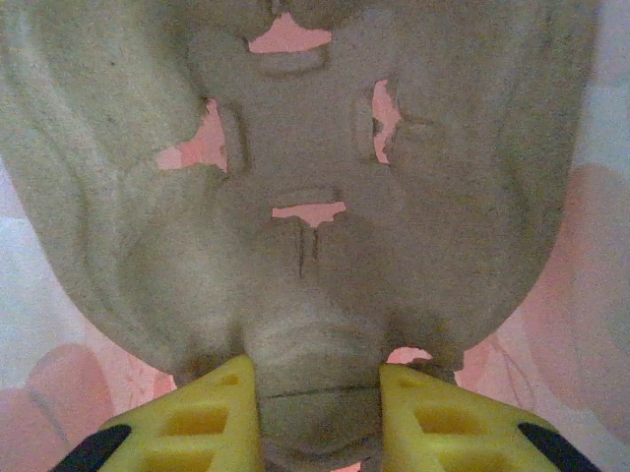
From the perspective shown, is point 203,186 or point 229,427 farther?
point 203,186

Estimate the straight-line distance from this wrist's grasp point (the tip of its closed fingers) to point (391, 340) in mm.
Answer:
20

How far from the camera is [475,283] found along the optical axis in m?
0.089

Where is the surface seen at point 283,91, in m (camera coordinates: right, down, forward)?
(-0.008, -0.035, 0.091)

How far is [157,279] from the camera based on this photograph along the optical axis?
0.299ft

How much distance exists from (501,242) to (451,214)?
0.040 feet

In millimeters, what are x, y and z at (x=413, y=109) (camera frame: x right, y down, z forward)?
(22, -29, 85)

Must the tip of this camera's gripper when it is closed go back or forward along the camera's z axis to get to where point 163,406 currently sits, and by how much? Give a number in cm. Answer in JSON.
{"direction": "back", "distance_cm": 2.3}

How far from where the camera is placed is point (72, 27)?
6.9cm

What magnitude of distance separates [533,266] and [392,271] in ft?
0.102

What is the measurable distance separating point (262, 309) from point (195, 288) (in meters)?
0.017

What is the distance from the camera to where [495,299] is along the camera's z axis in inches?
3.45

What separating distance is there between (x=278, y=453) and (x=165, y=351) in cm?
3.5

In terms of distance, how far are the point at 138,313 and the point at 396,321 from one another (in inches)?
2.40

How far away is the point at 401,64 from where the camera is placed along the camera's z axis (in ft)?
0.273

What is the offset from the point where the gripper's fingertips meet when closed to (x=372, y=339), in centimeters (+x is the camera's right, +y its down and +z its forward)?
(1.2, -1.1, -0.4)

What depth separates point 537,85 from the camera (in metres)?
0.070

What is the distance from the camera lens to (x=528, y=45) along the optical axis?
0.068 m

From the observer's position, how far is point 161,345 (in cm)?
8.9

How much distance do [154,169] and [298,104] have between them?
0.121 ft

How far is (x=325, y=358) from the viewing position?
86 millimetres

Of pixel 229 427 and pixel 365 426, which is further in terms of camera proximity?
pixel 365 426

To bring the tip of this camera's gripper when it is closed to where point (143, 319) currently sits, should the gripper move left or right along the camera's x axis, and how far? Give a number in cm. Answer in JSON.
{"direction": "left", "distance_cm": 4.1}

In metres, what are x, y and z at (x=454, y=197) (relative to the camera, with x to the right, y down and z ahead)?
(0.031, -0.010, 0.087)
